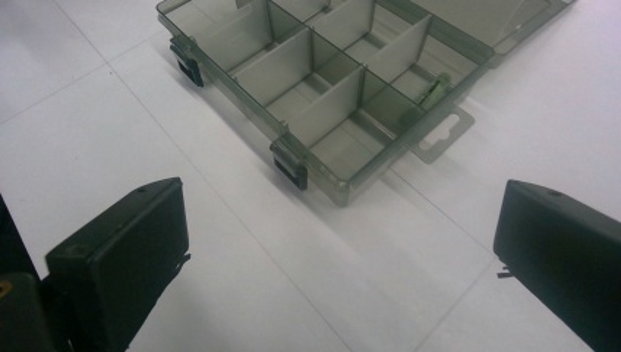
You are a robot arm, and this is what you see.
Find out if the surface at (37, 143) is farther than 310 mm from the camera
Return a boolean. False
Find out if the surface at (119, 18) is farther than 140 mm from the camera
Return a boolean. True
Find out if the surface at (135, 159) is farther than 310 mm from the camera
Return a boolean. False
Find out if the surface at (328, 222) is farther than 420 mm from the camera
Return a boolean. False
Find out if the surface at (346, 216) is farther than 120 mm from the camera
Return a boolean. True
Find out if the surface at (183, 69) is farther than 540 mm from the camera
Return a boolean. False
